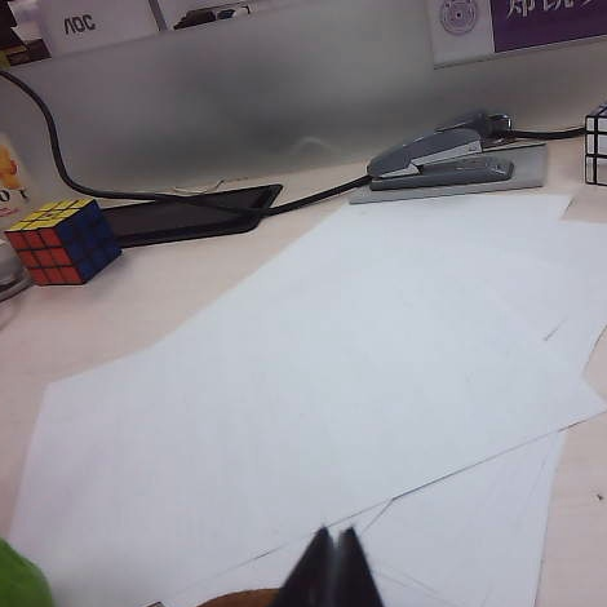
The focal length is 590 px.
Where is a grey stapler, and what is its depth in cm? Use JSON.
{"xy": [452, 155], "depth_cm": 52.9}
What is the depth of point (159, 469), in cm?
31.2
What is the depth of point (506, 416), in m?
0.292
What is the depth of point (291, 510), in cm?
27.2
